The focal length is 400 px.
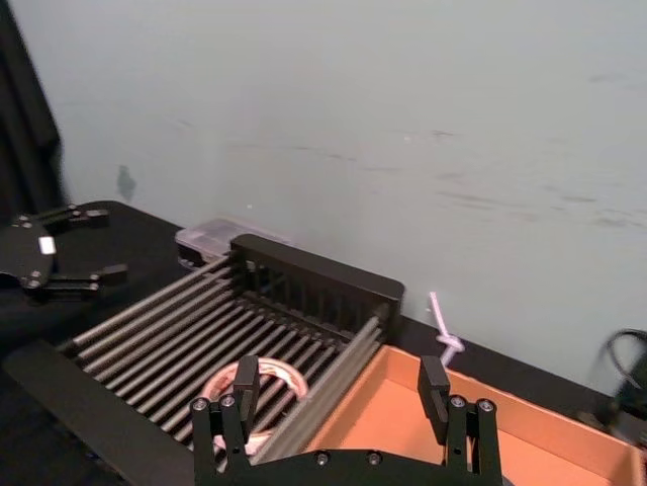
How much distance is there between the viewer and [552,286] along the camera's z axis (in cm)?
38.3

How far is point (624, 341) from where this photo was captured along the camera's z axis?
1.196 feet

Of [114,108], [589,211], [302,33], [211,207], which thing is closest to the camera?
[589,211]

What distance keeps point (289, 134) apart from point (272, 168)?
61 mm

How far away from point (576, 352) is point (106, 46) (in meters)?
0.822

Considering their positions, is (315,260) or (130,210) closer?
(315,260)

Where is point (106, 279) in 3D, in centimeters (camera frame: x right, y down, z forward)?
(-19.4, 2.8, 35.0)

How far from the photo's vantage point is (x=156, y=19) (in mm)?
582

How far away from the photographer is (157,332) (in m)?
0.411

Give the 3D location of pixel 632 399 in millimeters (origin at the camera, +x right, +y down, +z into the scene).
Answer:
(248, 122, 319)

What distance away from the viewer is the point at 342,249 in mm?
526

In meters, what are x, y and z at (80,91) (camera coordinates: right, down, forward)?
(-0.486, -0.311, 0.780)

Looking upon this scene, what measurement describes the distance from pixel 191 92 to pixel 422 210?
0.393 m

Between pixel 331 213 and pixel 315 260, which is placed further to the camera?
pixel 331 213

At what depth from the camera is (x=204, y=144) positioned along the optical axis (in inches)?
24.29

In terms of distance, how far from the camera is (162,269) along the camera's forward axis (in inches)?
23.01

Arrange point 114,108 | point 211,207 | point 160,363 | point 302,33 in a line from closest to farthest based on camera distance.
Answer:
point 160,363
point 302,33
point 211,207
point 114,108

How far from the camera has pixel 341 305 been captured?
0.410m

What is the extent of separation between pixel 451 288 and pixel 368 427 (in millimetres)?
186

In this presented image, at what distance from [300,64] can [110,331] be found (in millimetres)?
353

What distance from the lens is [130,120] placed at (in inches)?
28.06

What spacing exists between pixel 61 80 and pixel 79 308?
57.3cm

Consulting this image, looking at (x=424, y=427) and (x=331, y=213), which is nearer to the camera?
(x=424, y=427)
